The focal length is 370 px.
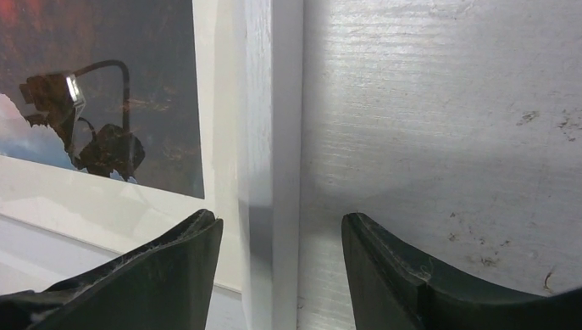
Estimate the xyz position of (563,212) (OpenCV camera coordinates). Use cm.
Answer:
(8.7, 1.5, 11.7)

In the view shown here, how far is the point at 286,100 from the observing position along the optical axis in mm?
133

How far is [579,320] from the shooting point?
0.115 ft

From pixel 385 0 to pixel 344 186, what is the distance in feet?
0.223

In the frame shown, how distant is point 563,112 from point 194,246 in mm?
118

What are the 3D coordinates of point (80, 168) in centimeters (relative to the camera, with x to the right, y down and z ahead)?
(-12.4, 0.2, 21.5)

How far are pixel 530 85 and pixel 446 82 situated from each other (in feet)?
0.079

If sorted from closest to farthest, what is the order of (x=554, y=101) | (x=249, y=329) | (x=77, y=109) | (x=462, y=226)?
1. (x=554, y=101)
2. (x=462, y=226)
3. (x=249, y=329)
4. (x=77, y=109)

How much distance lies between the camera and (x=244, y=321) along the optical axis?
0.563 ft

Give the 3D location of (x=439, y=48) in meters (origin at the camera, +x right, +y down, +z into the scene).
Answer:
(0.048, -0.038, 0.120)

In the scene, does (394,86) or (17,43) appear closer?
(394,86)

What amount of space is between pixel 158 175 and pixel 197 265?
0.087 meters

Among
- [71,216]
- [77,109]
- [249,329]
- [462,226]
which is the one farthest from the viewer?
[71,216]

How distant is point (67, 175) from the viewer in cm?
22.4

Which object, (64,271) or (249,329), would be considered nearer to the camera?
(249,329)

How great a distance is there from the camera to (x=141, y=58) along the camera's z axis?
171 mm

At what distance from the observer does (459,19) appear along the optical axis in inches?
4.54

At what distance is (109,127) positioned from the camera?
19.4 cm

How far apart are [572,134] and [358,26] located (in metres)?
0.075

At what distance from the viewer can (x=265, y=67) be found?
0.122 metres

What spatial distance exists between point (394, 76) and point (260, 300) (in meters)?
0.102

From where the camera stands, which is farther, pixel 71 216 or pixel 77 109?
pixel 71 216

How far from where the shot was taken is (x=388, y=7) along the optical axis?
122 mm
